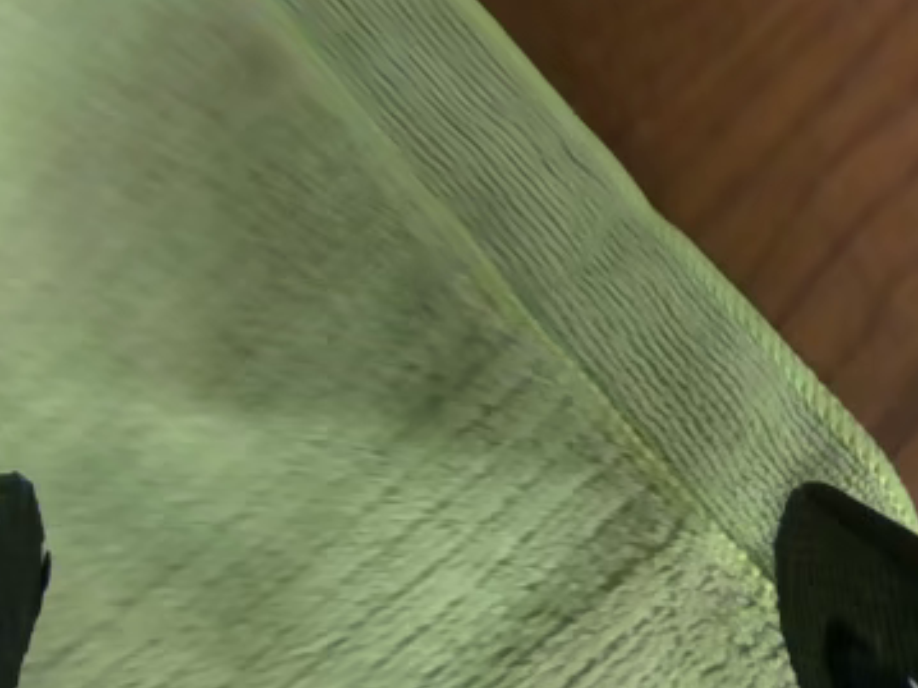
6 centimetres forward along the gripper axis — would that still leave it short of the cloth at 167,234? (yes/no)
Yes.
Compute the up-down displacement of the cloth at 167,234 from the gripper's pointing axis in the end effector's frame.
You need 0.6 centimetres up.
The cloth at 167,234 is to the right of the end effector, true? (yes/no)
No.
